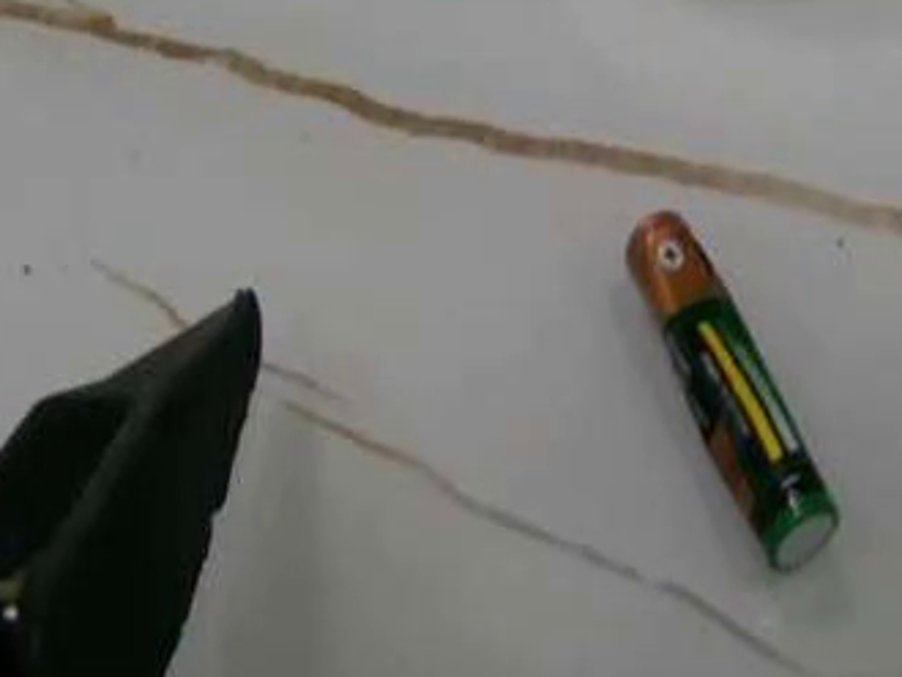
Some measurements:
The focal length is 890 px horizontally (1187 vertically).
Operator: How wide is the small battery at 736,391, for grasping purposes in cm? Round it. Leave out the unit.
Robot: 1
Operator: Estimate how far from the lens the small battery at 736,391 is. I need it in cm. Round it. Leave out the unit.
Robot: 11
